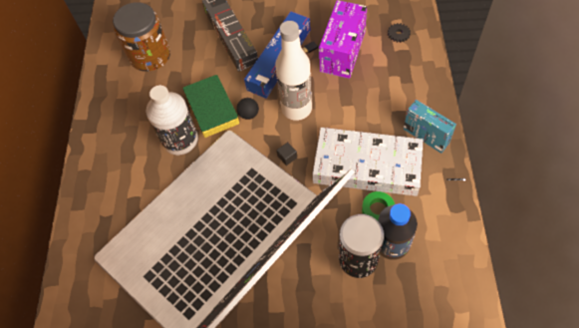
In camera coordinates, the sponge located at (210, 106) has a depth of 43.4 inches.
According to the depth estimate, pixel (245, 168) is 41.4 inches from the camera.
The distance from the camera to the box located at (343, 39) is 43.0 inches.
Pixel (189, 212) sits 40.1 inches from the camera.
